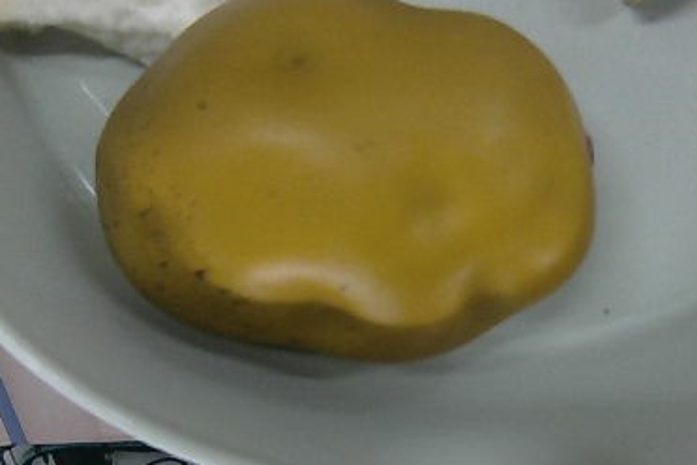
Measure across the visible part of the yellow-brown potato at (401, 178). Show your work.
True size ≈ 8.9 cm
Edges: (104, 133), (593, 207)
Apparent size = √((593 - 104)² + (207 - 133)²) = 495 px
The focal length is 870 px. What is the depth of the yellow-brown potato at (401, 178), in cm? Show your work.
Distance = focal length · true size / apparent size = 870 · 8.9 / 495 = 15.6 cm
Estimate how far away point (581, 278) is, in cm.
20.1
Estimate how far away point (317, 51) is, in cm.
14.6
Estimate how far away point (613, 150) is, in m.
0.202
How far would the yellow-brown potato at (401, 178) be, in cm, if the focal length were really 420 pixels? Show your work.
Distance = focal length · true size / apparent size = 420 · 8.9 / 495 = 7.6 cm
